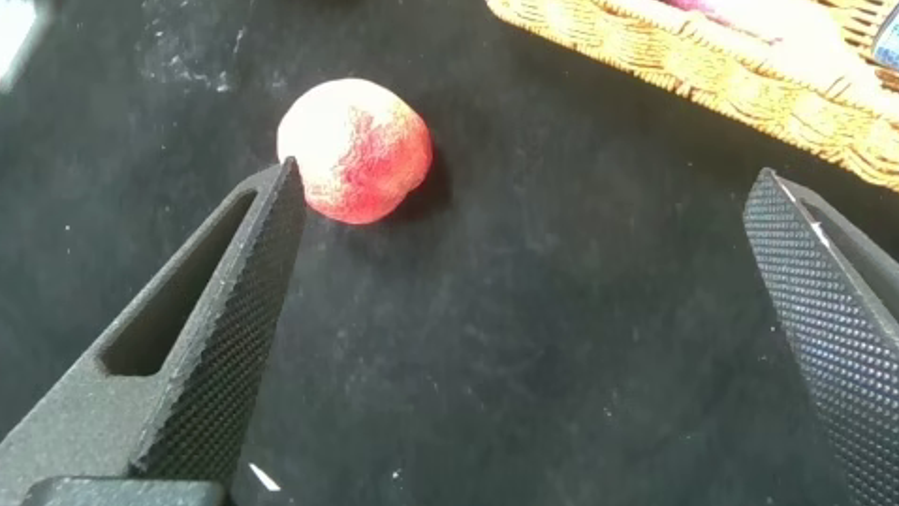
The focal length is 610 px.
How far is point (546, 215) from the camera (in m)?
0.295
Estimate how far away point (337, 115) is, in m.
0.272
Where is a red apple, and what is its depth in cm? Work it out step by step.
Location: (356, 138)
Edge pixels: (303, 95), (402, 200)
Size in the image = √((402 - 303)² + (200 - 95)²) = 144 px
Physical size ≈ 6.7 cm
Depth = focal length × physical size / size in the image = 610 × 6.7 / 144 = 28.4 cm
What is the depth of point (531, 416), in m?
0.274
